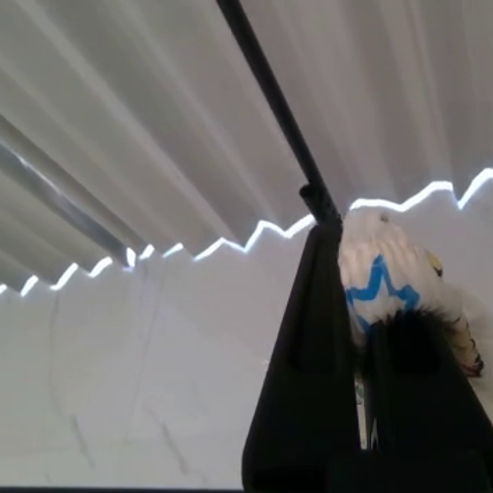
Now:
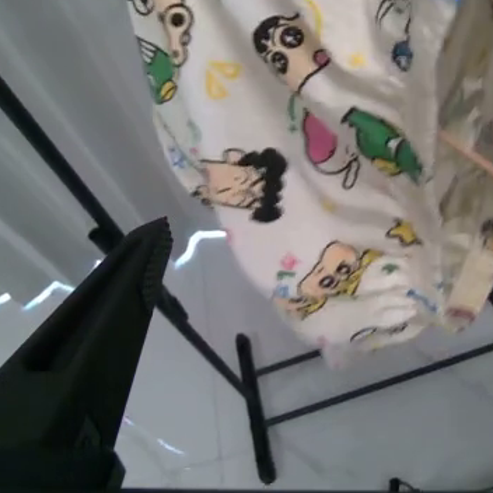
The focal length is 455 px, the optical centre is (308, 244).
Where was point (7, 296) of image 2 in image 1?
[180, 245]
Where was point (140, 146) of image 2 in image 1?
[317, 107]
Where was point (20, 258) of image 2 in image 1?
[197, 211]
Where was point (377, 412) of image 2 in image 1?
out of view
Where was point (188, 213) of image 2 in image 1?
[353, 177]
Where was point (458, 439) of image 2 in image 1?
out of view
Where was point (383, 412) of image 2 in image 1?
out of view
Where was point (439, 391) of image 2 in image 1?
out of view
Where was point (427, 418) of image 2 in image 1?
out of view
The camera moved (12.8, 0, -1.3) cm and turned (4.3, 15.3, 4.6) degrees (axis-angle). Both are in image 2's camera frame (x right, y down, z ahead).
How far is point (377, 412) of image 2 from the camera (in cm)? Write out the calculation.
Match in image 1: out of view, so can't triangulate
Depth ≈ 115.2 cm
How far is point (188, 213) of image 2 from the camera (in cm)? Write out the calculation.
Match in image 1: (353, 177)
Lens distortion: small
With the camera's turn undone = (353, 177) rotated by (-4.3, -15.3, -4.6) degrees = (227, 213)
Parallax in x = 227 − 188 = 39 px
Pixels from centre = 227 − 308 = -81 px
Depth = (focal length × move right − pixels from centre × move ahead) / parallax = (455 × 12.8 − (-81) × (-1.3)) / 39 = (5824 − 105.3) / 39 = 5718.7 / 39 = 146.6 cm
